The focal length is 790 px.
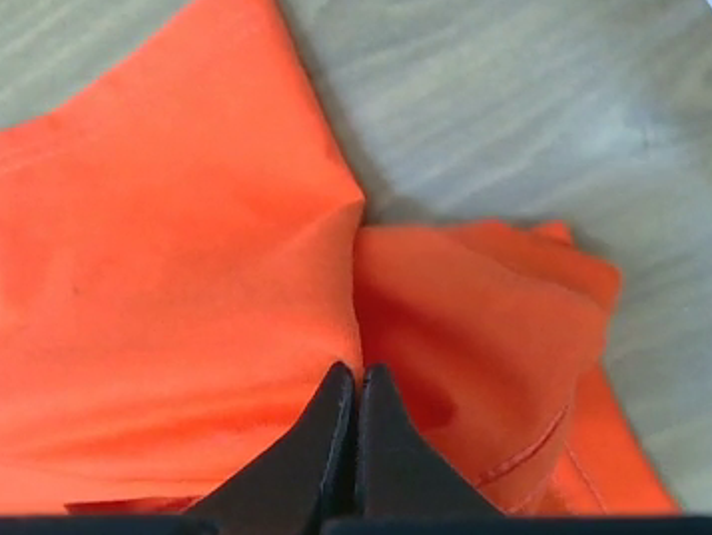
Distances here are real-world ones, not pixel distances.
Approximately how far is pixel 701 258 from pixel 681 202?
16 millimetres

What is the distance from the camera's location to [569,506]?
214mm

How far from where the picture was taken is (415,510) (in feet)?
0.267

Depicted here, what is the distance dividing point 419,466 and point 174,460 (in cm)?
13.3

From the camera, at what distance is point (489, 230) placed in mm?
217

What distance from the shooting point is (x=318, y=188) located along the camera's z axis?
0.235 m

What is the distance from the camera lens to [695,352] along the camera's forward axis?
0.206 meters

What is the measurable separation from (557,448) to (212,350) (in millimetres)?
93

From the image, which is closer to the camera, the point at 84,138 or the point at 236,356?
the point at 236,356

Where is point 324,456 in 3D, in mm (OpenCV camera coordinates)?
(-4, 24, 99)

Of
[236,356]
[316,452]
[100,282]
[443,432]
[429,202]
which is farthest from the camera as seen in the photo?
[100,282]

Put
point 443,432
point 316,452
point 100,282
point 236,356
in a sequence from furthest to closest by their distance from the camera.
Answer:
point 100,282 > point 236,356 > point 443,432 > point 316,452

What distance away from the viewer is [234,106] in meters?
0.242

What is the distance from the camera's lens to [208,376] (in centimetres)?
20.7

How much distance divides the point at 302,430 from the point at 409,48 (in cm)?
14.7

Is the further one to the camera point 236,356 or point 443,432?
point 236,356

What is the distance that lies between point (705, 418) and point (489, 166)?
91mm

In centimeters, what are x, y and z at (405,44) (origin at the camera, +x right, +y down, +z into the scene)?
(1.5, -6.4, 22.7)

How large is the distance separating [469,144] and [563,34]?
3.9 centimetres

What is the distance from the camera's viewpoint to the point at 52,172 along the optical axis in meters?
0.267

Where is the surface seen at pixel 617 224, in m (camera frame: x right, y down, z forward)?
(0.071, -0.012, 0.211)

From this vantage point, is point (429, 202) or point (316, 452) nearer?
point (316, 452)

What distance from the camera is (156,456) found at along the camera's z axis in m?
0.215
